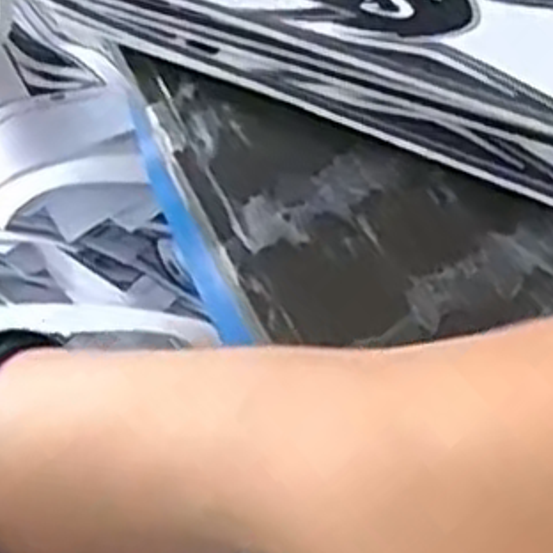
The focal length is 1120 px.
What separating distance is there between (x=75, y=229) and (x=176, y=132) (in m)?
0.348

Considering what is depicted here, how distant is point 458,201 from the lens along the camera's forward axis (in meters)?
0.338

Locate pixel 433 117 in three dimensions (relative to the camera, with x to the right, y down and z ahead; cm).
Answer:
(5.0, -5.1, 35.4)

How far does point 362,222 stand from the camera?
0.339 metres

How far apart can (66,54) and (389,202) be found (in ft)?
1.754

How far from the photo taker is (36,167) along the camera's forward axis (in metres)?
0.709

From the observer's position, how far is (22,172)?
712mm

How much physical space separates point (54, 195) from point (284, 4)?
34.7cm

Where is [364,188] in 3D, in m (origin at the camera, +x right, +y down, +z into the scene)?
(0.027, -0.027, 0.347)

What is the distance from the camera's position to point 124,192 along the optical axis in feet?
2.305

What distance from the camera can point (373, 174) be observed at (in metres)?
0.350

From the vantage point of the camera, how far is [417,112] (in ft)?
1.170

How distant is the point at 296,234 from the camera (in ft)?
1.113

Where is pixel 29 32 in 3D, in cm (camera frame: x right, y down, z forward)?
(-17.8, -17.6, 81.7)

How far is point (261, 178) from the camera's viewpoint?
35.4 centimetres

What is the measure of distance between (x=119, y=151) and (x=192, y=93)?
321 mm
